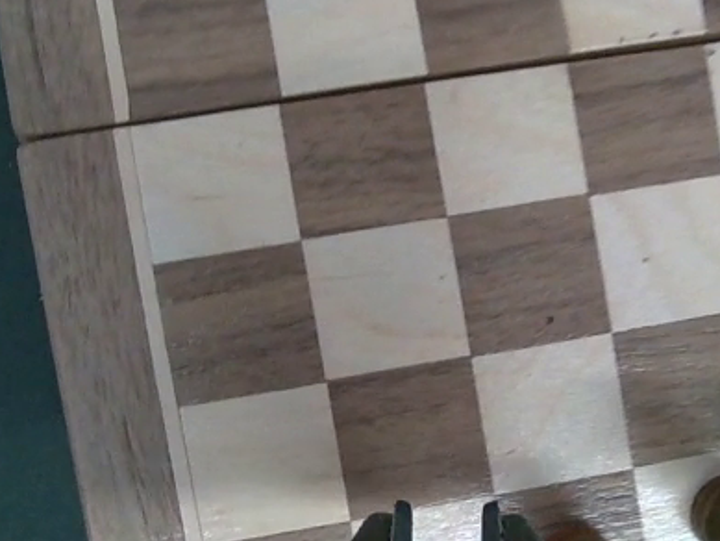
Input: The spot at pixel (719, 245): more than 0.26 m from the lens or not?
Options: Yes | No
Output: No
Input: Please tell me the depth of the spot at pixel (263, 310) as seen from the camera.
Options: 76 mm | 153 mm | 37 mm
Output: 153 mm
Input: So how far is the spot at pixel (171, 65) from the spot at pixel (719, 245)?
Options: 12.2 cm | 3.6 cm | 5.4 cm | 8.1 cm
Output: 12.2 cm
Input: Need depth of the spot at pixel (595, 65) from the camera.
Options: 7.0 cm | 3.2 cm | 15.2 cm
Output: 15.2 cm
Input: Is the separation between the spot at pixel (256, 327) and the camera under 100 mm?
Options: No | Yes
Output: No
